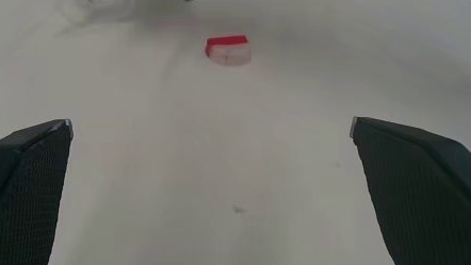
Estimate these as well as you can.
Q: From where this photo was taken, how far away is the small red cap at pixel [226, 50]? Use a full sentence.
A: The distance between the lens and the small red cap at pixel [226, 50] is 34.5 centimeters.
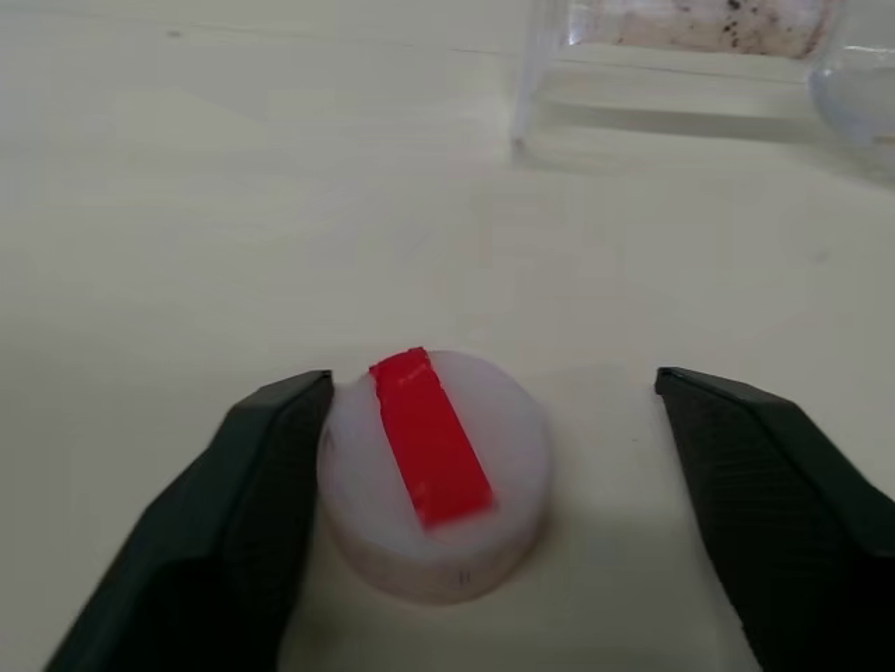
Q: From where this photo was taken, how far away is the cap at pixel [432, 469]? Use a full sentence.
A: The distance between the lens and the cap at pixel [432, 469] is 8.9 centimeters.
